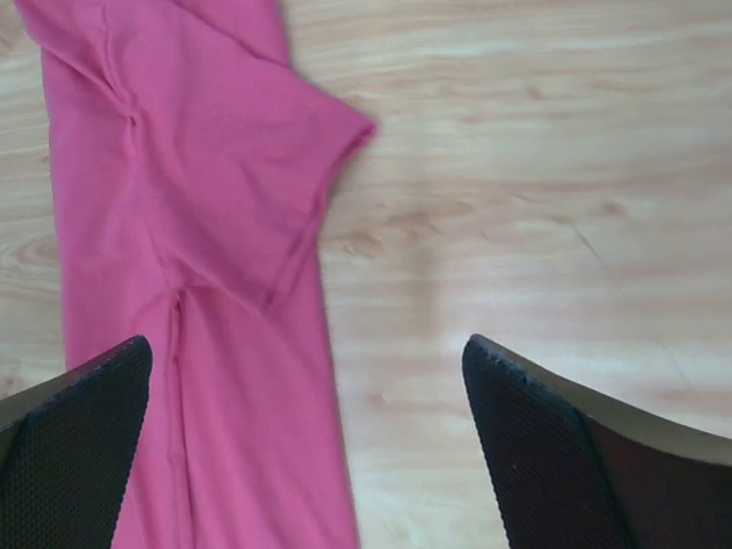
Should the TCP slide left or right to align with the pink cloth at <198, 155>? Answer: left
How far is it, along the gripper's heading, from the fingertips to the pink cloth at <198, 155>? In millimeters, please. Roughly is fine. Number only. Answer: 214
